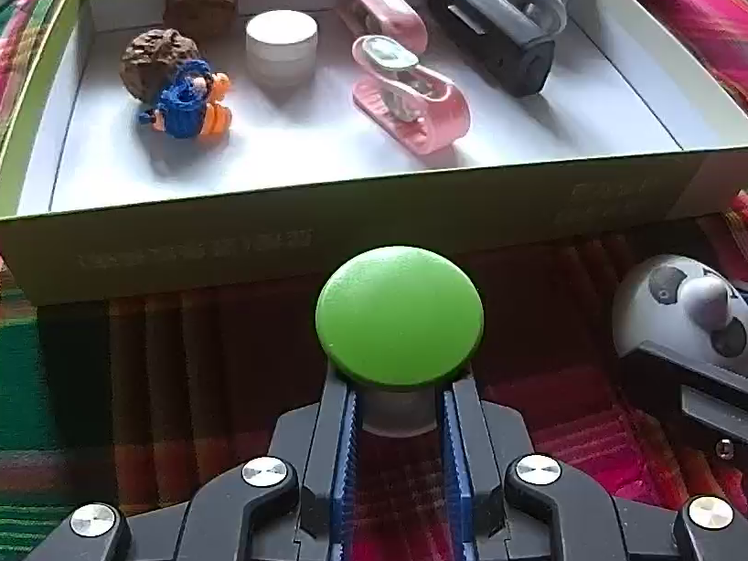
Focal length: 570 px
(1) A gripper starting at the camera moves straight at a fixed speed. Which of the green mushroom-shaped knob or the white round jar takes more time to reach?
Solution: the white round jar
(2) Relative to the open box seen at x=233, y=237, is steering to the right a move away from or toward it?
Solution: away from
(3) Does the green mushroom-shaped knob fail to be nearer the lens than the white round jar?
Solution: no
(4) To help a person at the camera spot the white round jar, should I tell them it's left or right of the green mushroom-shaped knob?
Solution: left
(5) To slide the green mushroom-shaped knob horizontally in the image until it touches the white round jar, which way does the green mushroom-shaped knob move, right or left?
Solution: left
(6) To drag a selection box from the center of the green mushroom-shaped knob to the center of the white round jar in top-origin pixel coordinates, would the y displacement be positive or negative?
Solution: negative
